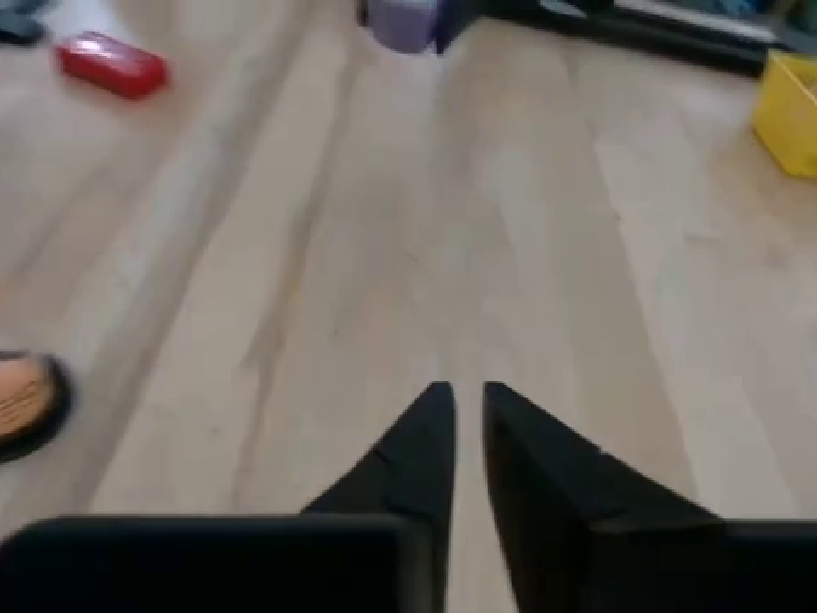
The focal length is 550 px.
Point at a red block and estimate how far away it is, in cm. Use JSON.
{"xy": [101, 60], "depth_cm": 34.3}
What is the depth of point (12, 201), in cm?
27.0
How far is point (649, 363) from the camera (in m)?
0.28
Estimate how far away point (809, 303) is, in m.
0.34
